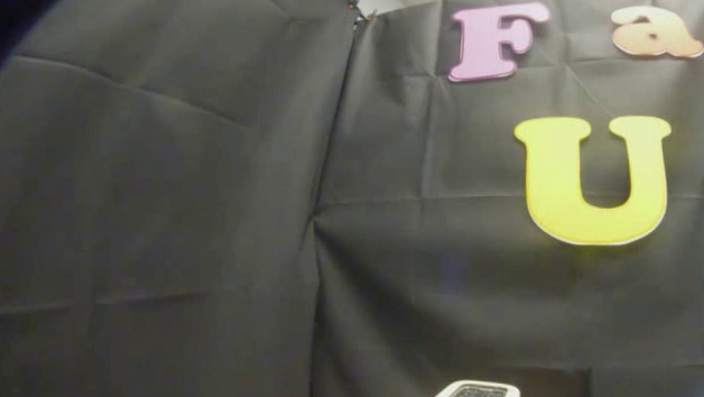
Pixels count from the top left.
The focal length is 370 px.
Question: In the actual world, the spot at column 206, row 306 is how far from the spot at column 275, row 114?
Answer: about 52 centimetres

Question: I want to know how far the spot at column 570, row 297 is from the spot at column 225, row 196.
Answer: about 74 centimetres

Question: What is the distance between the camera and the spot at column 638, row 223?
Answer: about 53 centimetres

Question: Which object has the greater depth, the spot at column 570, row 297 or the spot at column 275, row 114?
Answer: the spot at column 275, row 114

